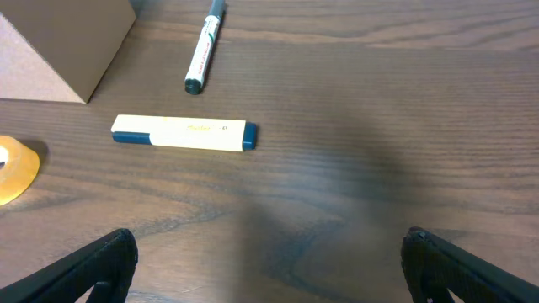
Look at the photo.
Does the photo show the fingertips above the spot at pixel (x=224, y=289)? Yep.
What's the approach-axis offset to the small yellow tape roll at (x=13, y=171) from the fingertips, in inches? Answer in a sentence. The remaining forward travel before the fingers are even with the small yellow tape roll at (x=13, y=171) is 4.1 inches.
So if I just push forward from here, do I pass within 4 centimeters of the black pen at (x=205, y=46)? nope
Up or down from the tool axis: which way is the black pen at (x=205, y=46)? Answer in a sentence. In the gripper's own frame, pointing straight at the black pen at (x=205, y=46) requires the gripper to move up.
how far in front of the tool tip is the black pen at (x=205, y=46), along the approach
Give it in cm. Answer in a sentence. The along-axis distance from the fingertips to the black pen at (x=205, y=46) works out to 21.3 centimeters.
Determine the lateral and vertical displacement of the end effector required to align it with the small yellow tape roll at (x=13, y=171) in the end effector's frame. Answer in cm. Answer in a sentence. Aligning the claw with the small yellow tape roll at (x=13, y=171) in the gripper's own frame takes 19.1 centimeters to the left and 2.7 centimeters down.
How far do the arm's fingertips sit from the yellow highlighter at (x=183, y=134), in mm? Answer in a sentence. The distance separating the yellow highlighter at (x=183, y=134) from the fingertips is 145 millimeters.
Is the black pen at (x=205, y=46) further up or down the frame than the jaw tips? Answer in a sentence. In the frame, the black pen at (x=205, y=46) appears further up.
